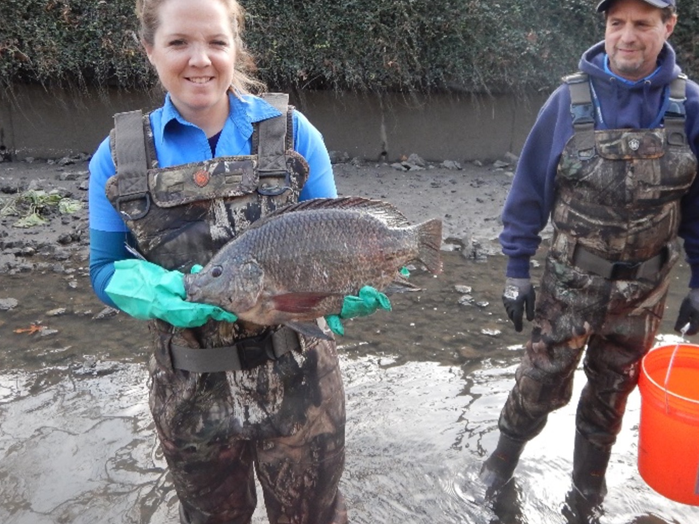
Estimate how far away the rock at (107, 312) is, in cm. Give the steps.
Edge pixels: (93, 319), (116, 309)
Real size ≈ 20.3 cm
Size in the image = √((116 − 93)² + (319 − 309)²) = 25 px
Focal length ≈ 640 px
Depth = focal length × real size / size in the image = 640 × 20.3 / 25 = 519.7 cm
